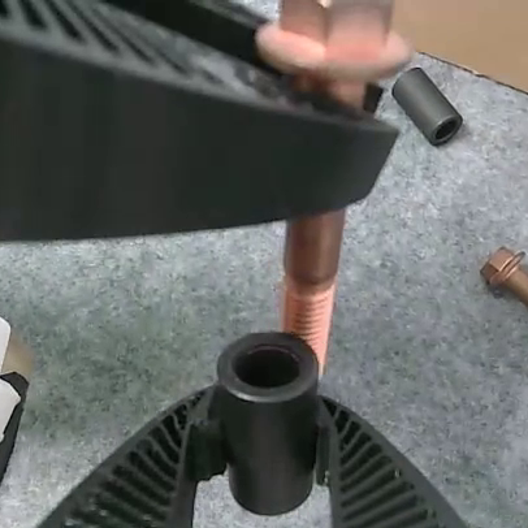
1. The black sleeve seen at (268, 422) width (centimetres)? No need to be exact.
Roughly 2cm.
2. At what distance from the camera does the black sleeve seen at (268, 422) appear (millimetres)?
It's about 106mm away.
